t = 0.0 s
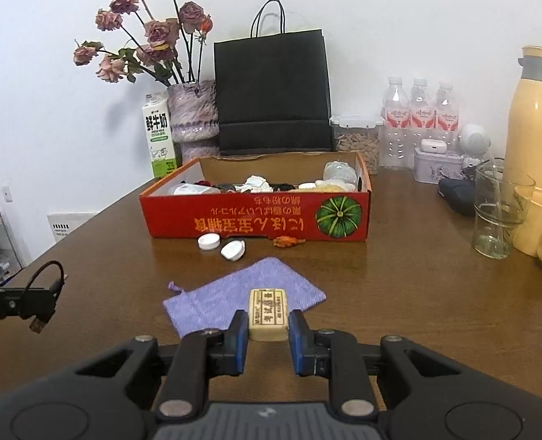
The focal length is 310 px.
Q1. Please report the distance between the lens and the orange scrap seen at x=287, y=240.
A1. Somewhere near 397 mm.

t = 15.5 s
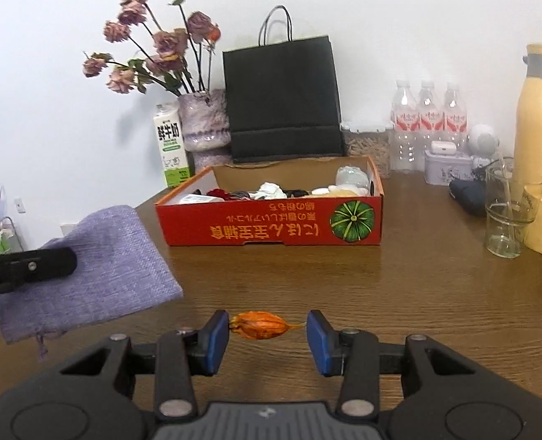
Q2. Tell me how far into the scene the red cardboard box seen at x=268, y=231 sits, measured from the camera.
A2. 421 mm from the camera.

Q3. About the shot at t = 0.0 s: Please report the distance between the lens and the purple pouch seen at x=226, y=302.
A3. About 299 mm from the camera.

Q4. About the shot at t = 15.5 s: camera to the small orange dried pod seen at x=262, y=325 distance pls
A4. It's about 141 mm away.

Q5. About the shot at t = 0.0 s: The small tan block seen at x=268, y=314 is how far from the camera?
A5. I'd estimate 137 mm.

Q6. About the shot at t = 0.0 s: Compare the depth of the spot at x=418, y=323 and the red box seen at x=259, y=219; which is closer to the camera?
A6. The spot at x=418, y=323 is nearer the lens.

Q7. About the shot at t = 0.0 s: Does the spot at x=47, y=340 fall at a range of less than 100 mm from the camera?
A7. no

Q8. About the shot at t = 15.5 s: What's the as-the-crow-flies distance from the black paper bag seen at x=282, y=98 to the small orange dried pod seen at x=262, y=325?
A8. ~594 mm

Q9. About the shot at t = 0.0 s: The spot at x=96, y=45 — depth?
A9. The camera is 605 mm from the spot at x=96, y=45.

